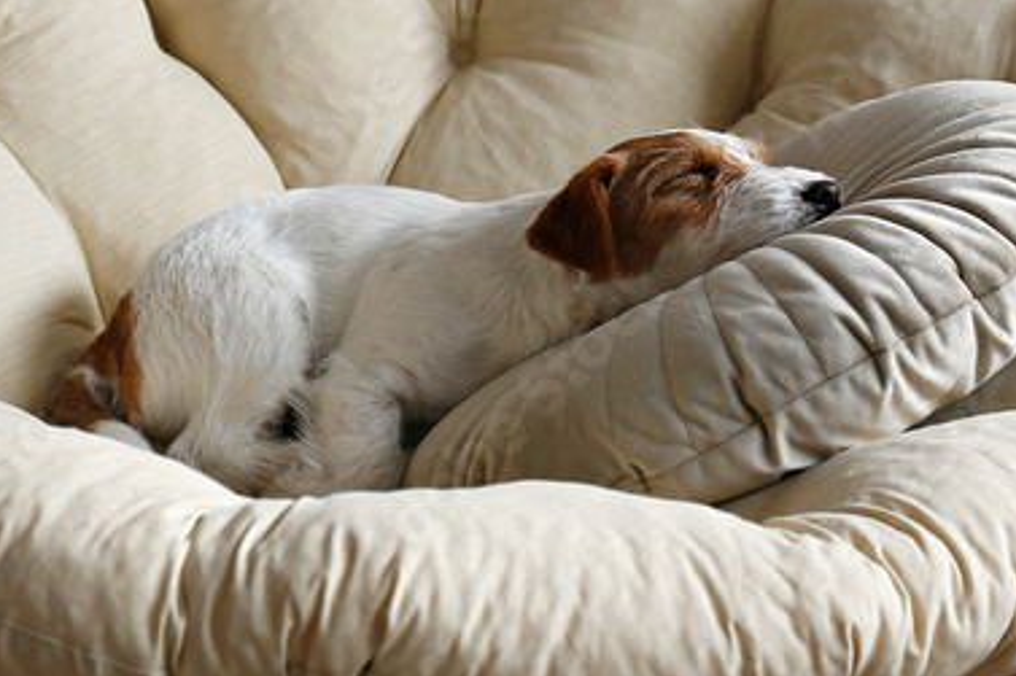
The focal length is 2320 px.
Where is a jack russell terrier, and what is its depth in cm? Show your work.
Position in the image: (405, 302)
Edge pixels: (49, 416), (820, 173)
Span in the image = sqrt((820 - 49)^2 + (416 - 173)^2) = 808 px
Actual span ≈ 43.7 cm
Depth = focal length * actual span / span in the image = 2320 * 43.7 / 808 = 125.5 cm
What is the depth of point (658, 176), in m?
1.201
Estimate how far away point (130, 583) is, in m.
0.939
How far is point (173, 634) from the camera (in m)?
0.934
